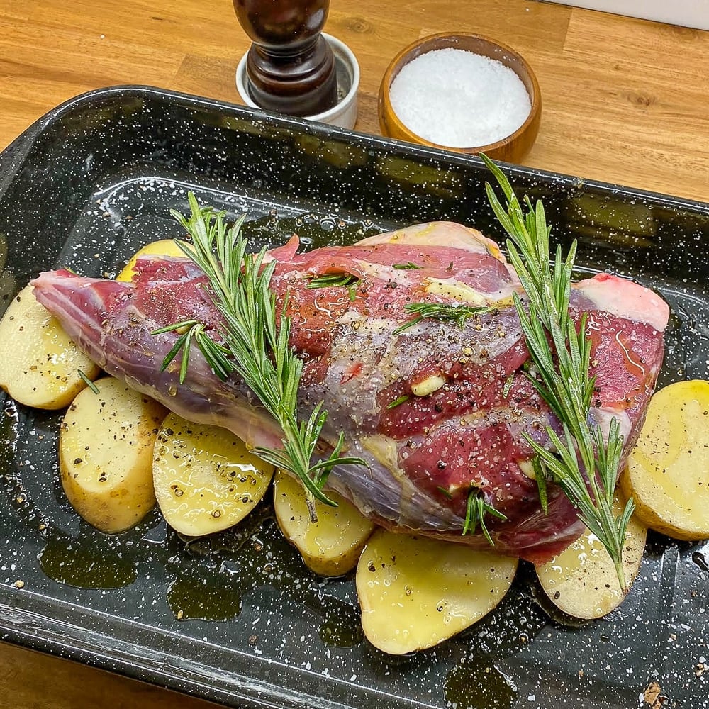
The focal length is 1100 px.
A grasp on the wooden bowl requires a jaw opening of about 9 cm.
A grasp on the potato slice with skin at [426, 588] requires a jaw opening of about 5 cm.
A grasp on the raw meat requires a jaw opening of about 12 cm.
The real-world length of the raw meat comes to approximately 26 cm.
